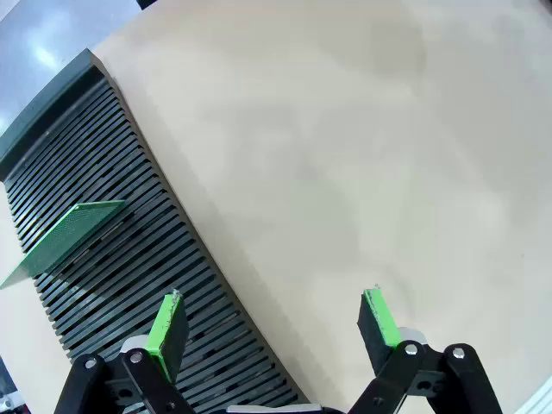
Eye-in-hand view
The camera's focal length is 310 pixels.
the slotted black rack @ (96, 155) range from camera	253 millimetres.
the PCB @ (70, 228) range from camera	197 millimetres.
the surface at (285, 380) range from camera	214 millimetres.
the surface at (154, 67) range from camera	284 millimetres.
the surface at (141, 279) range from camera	233 millimetres.
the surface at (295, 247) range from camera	246 millimetres.
